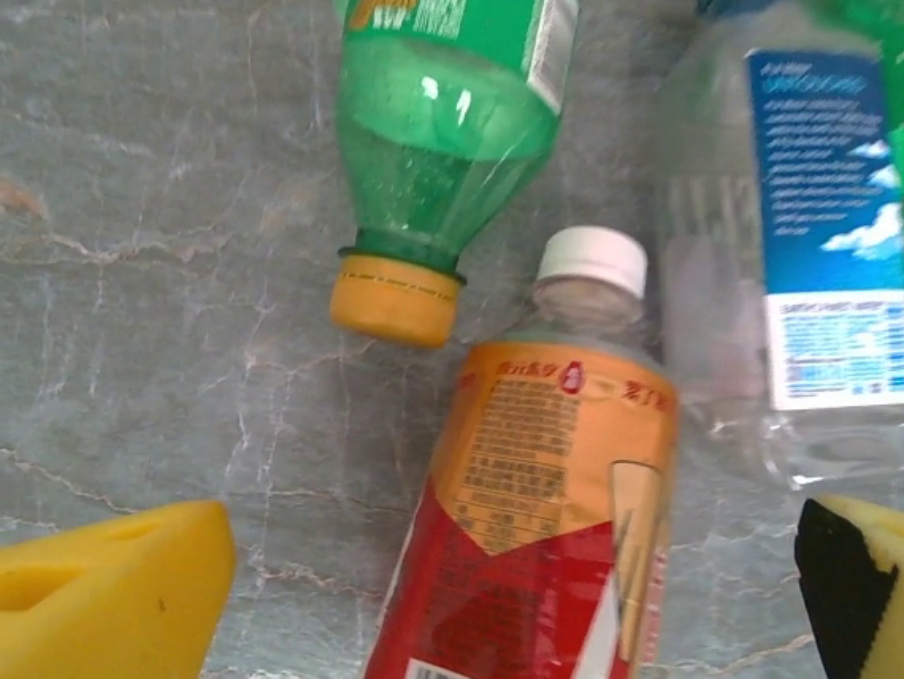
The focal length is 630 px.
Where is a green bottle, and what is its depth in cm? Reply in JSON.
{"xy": [455, 8], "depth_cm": 13.5}
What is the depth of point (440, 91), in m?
0.137
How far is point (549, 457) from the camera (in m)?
0.132
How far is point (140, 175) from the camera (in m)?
0.177
